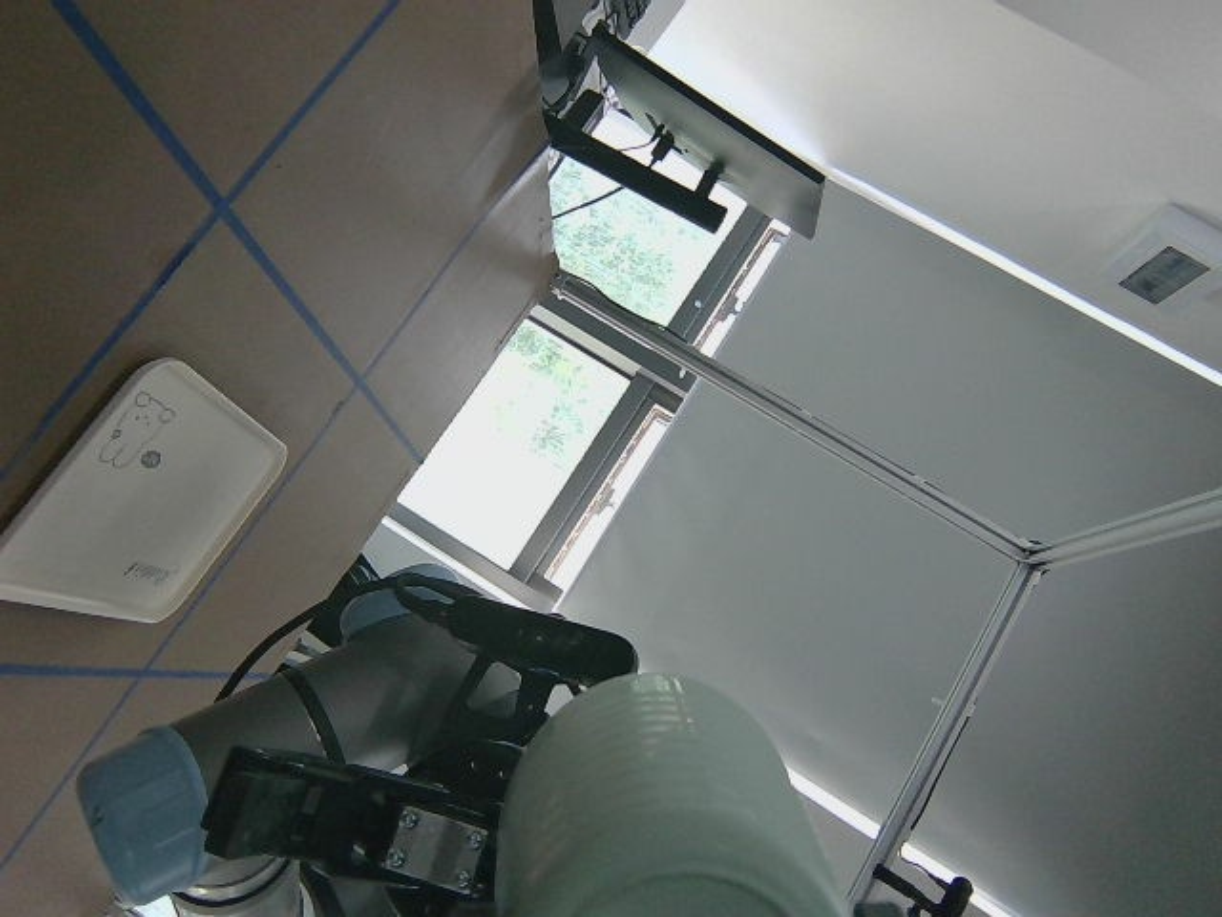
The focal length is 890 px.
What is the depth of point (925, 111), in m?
2.58
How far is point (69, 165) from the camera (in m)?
0.53
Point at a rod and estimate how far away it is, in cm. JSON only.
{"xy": [569, 287], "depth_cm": 151.1}
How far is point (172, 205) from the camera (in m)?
0.62
